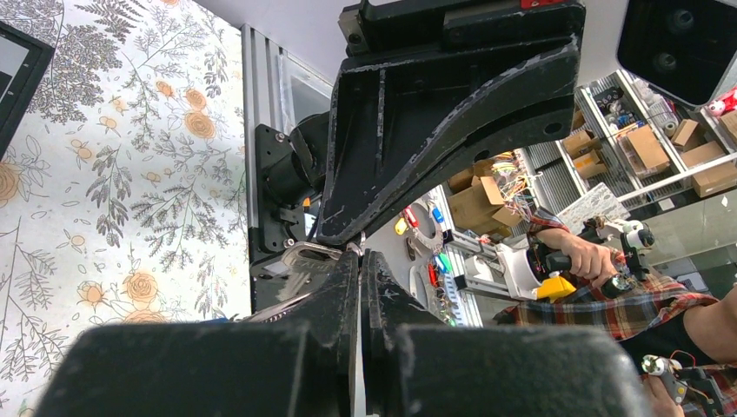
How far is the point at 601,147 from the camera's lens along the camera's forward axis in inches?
134.88

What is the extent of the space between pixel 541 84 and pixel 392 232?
0.575 m

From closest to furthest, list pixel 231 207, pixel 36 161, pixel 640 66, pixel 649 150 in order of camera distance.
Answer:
1. pixel 640 66
2. pixel 36 161
3. pixel 231 207
4. pixel 649 150

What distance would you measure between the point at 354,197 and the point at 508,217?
3144 mm

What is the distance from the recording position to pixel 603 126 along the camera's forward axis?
10.930 feet

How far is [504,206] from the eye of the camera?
9.754 feet

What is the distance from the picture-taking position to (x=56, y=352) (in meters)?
0.277

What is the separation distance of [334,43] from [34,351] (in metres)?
0.631

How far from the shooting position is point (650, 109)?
320.9cm

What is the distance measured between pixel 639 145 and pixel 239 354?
12.845ft

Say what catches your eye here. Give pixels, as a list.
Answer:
- silver key [290,261]

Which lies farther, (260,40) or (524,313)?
(524,313)

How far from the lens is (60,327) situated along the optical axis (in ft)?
0.935

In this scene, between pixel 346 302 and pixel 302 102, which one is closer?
pixel 346 302

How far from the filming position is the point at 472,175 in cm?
331.8

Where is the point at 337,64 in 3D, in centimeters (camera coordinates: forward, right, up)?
(74.6, -6.5, 29.6)

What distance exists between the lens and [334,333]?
71 millimetres

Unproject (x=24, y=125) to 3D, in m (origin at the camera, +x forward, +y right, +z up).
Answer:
(0.323, -0.301, 0.076)
